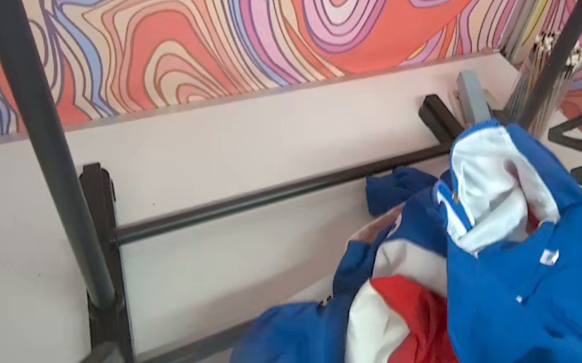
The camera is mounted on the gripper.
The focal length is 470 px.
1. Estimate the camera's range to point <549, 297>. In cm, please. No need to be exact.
42 cm
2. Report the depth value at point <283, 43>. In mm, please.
825 mm
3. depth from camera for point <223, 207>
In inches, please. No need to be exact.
26 in
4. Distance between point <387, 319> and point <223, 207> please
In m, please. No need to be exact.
0.30 m
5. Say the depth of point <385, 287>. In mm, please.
422 mm
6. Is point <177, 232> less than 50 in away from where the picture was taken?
yes
